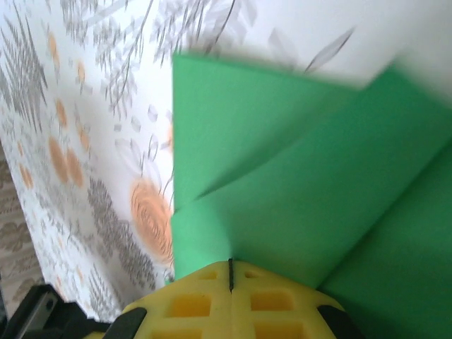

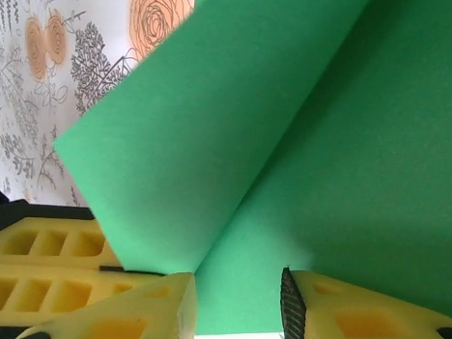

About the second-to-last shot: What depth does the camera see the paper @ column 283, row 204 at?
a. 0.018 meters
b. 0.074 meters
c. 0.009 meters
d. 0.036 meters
b
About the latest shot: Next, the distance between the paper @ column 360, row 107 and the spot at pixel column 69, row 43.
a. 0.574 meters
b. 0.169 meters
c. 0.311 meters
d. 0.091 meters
b
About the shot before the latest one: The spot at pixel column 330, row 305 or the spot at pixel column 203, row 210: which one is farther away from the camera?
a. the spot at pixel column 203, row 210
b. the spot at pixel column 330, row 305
a
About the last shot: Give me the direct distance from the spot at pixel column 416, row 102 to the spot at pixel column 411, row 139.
0.007 meters.
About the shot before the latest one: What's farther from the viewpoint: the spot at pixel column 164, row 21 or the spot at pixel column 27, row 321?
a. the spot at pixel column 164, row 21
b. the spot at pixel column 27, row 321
b
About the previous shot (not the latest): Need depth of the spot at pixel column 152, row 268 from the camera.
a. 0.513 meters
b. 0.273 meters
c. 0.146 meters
c
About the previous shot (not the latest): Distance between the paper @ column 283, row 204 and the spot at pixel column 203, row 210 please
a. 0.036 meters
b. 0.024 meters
a
